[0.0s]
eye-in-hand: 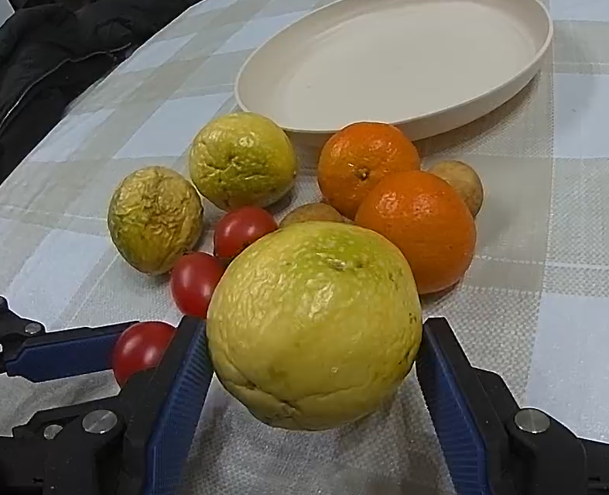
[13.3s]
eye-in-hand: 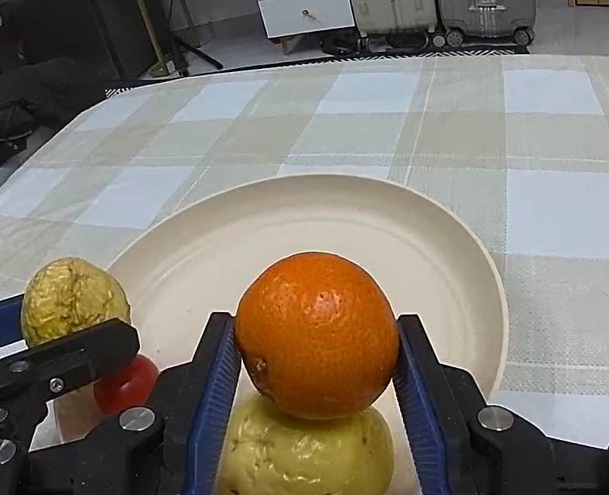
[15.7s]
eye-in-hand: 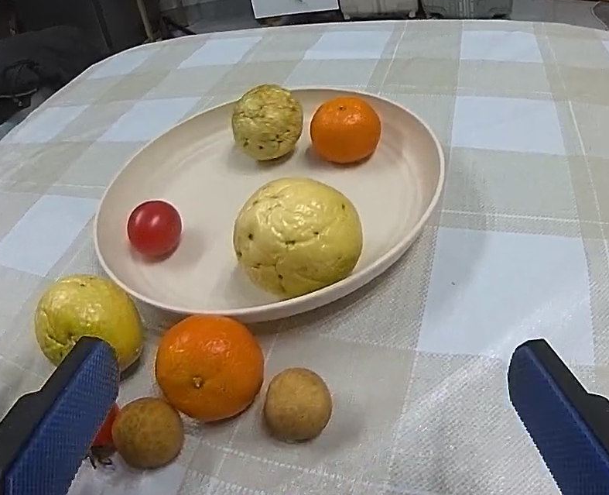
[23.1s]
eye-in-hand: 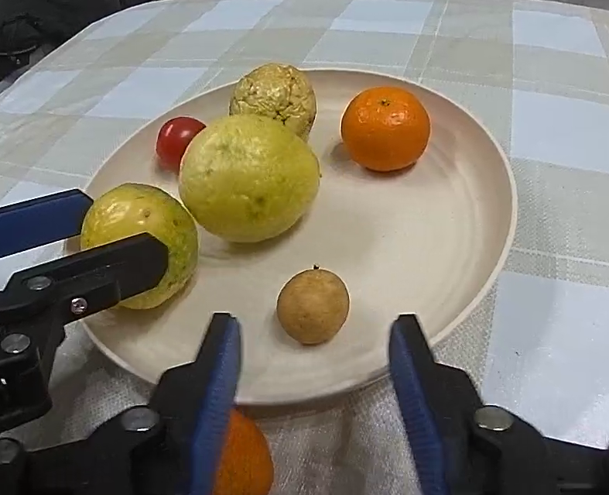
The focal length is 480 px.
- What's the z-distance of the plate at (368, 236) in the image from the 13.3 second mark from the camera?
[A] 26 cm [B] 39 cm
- [A] 26 cm
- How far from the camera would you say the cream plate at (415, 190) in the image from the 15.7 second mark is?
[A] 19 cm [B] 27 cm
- [B] 27 cm
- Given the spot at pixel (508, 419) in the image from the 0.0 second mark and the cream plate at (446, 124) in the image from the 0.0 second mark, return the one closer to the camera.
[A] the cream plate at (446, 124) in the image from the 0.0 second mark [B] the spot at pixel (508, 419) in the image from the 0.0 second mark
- [B] the spot at pixel (508, 419) in the image from the 0.0 second mark
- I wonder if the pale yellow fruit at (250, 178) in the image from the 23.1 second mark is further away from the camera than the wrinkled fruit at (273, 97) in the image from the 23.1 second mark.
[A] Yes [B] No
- [B] No
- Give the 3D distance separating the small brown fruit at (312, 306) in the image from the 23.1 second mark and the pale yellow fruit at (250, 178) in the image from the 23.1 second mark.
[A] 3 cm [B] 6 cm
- [B] 6 cm
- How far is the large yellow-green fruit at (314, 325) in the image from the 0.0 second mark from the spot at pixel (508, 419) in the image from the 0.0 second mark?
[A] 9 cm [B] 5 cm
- [B] 5 cm
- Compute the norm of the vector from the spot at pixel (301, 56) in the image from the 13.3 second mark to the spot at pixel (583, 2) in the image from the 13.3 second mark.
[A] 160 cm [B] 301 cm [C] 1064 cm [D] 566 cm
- [A] 160 cm
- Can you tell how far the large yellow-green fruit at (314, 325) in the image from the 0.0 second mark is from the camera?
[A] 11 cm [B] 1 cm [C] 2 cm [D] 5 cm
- [A] 11 cm
